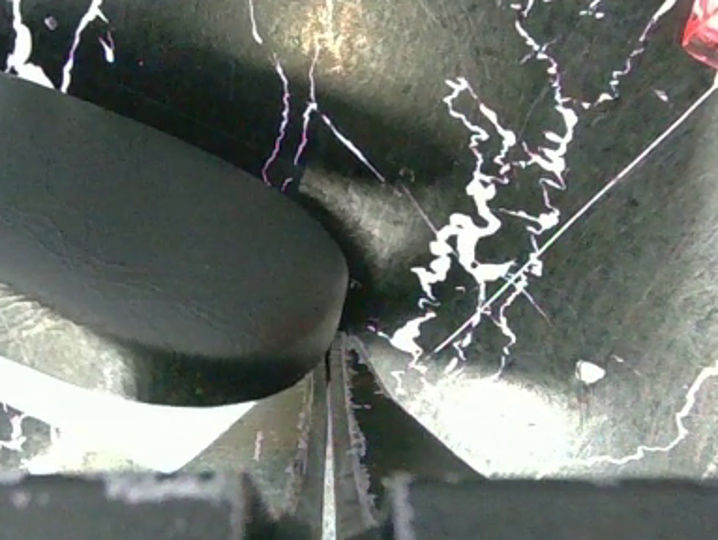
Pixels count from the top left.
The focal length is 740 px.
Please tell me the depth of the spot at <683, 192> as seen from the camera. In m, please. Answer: about 0.13 metres
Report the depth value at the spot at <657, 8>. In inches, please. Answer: about 5 inches
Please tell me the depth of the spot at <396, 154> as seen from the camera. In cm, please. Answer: about 14 centimetres
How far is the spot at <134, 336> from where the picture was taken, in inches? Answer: about 4 inches
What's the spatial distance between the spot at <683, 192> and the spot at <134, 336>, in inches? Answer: about 4 inches
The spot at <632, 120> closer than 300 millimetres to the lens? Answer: yep
